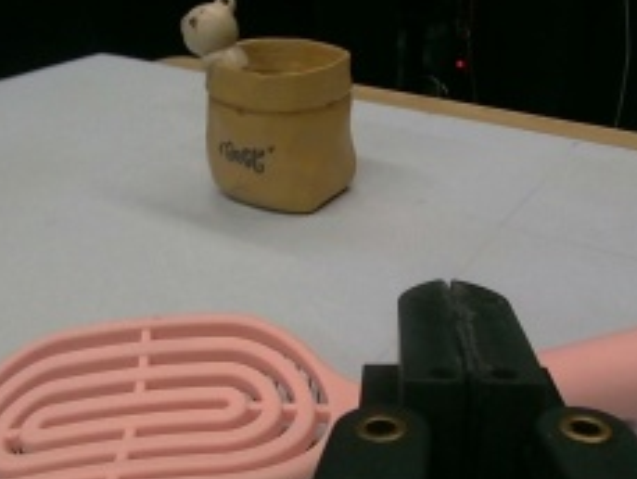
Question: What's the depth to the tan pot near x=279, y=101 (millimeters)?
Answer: 299 mm

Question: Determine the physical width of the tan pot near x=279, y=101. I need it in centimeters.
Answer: 7.4 cm

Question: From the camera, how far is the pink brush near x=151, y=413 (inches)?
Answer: 6.7 in

